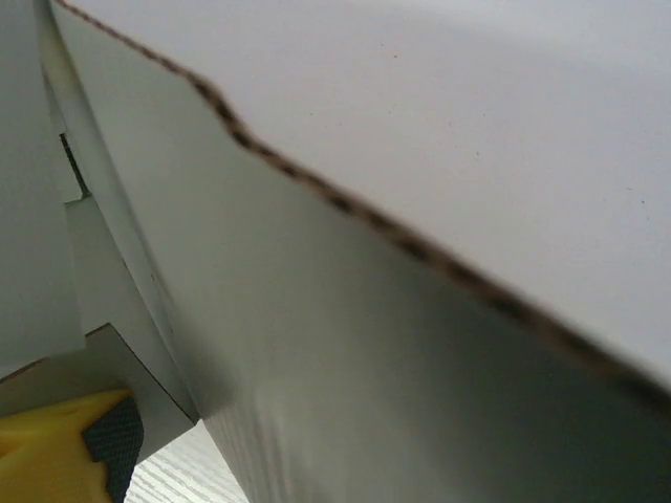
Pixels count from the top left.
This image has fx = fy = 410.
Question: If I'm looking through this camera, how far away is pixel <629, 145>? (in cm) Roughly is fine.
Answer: 21 cm.

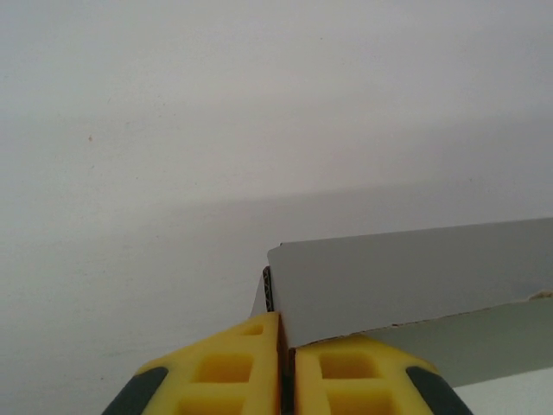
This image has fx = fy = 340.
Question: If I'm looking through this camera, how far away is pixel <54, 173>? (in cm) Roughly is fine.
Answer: 22 cm.

